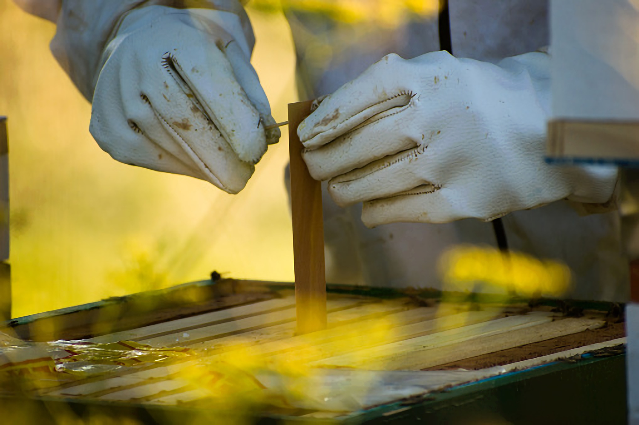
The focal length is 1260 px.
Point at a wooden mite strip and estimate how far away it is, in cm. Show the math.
Location: (305, 231)
Endpoints: (297, 103), (313, 330)
Span in the image = √((313 − 297)² + (330 − 103)²) = 228 px
Actual span ≈ 15.0 cm
Distance = focal length × actual span ÷ span in the image = 1260 × 15.0 ÷ 228 = 82.9 cm
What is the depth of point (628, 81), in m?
0.516
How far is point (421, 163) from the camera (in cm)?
75.2
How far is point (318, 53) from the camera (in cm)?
107.7
